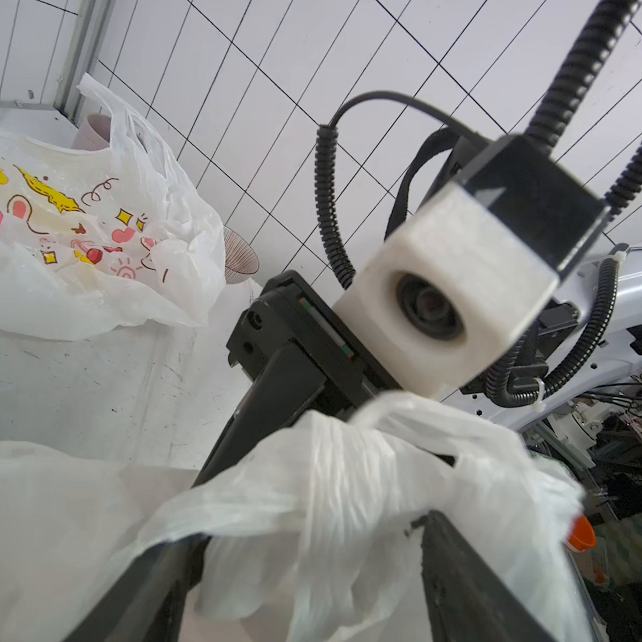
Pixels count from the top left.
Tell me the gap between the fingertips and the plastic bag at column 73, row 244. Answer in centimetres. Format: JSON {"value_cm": 41}
